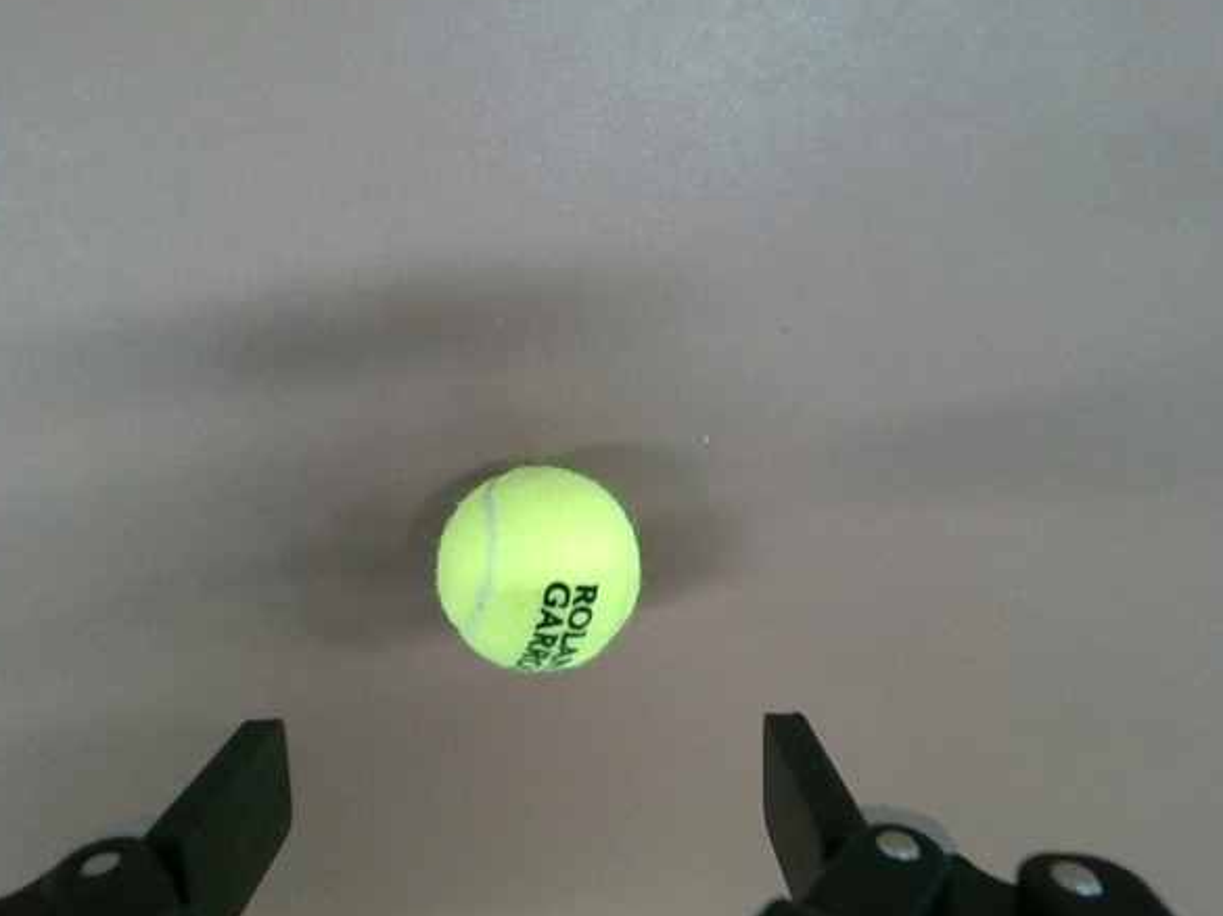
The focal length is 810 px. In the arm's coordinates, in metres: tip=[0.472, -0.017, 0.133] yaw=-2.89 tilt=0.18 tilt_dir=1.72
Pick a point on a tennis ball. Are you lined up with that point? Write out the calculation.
Tennis ball: pixel (540, 555)
Going straight down, the gripper lands at: (545, 556)
Offset right in the picture ≈ -0.002 m
Offset up in the picture ≈ 0.000 m
Picture right, in the arm's axes = (cos(yaw), sin(yaw)) = (cos(-2.89), sin(-2.89)) = (-0.969, -0.249)
Picture up, in the arm's axes = (-sin(yaw), cos(yaw)) = (0.249, -0.969)
Move = offset right × picture right + offset up × picture up = -0.002 × (-0.969, -0.249) + 0.000 × (0.249, -0.969) = (0.002, 0.000) m
Goal = tip + move = (0.472, -0.017) + (0.002, 0.000) = (0.474, -0.017) m
Distance to move = √(0.002² + 0.000²) = 0.002 m
Lined up (within 0.02 m)? 0.002 < 0.02, so yes
